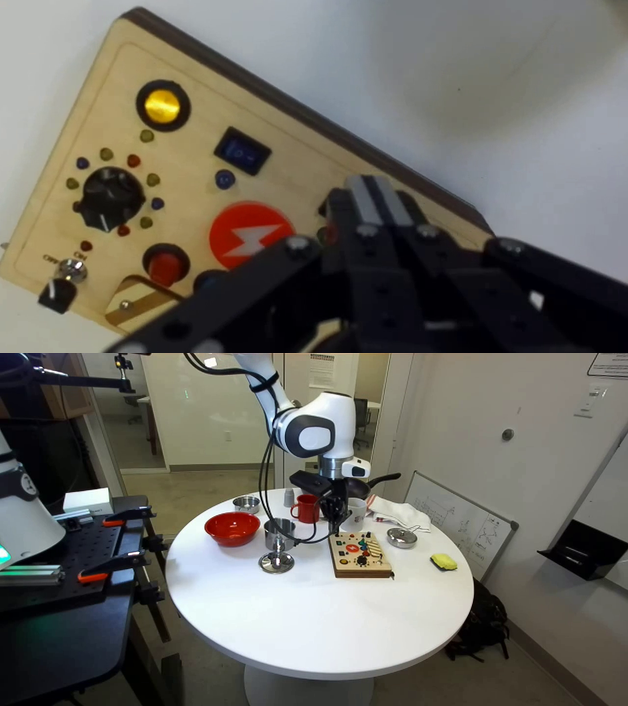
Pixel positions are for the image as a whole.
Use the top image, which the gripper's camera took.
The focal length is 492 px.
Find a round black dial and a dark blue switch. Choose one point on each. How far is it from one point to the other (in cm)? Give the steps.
Round black dial: pixel (113, 198), depth: about 20.7 cm
Dark blue switch: pixel (242, 150), depth: about 20.7 cm
Gap in the image plane: about 5.8 cm
Depth gap = 20.7 - 20.7 = 0.0 cm
Straight-line distance = sqrt(gap in the image plane^2 + depth gap^2) = sqrt(5.8^2 + 0.0^2) = 5.8 cm
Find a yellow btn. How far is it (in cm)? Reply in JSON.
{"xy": [162, 106], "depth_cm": 20.0}
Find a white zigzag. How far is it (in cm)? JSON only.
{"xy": [248, 241], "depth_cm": 22.3}
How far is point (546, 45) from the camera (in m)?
0.210
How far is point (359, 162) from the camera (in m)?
0.208
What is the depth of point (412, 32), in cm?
21.1
